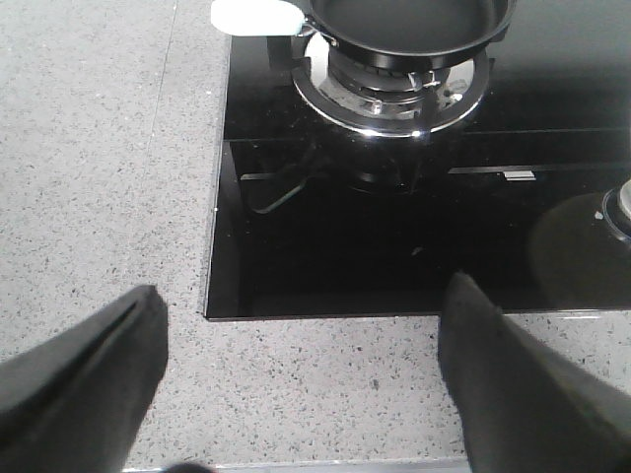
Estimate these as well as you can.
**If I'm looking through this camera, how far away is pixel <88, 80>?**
44.7 cm

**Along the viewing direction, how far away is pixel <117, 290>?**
33.4 cm

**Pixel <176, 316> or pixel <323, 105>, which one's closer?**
pixel <176, 316>

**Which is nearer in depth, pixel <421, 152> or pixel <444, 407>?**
pixel <444, 407>

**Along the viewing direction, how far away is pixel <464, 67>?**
43.6 cm

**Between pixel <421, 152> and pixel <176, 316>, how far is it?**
22.8 cm

